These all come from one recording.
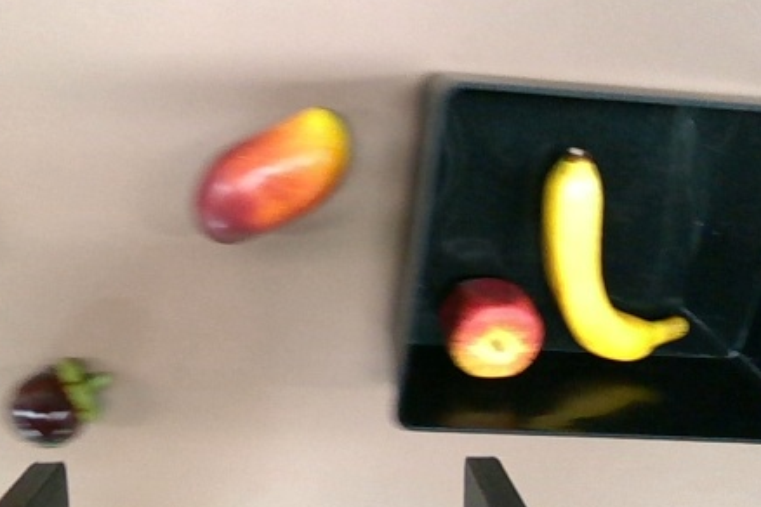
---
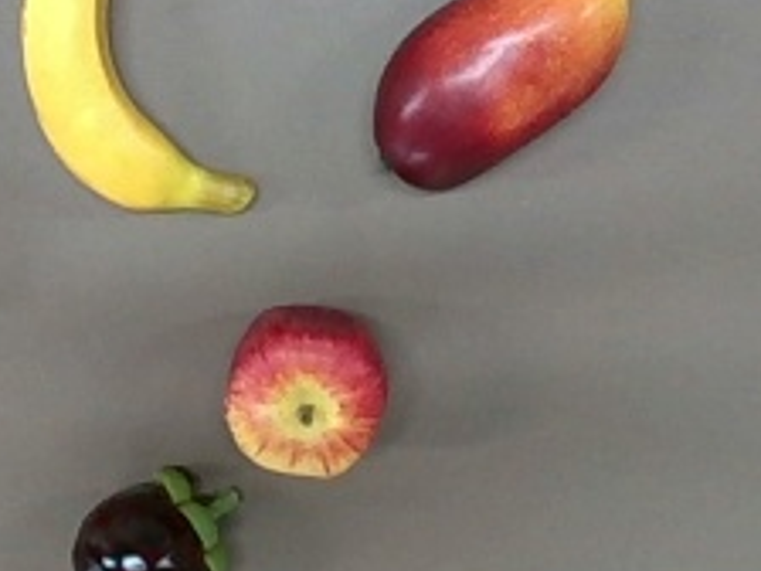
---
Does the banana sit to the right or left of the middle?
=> left
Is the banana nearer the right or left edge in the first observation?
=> right
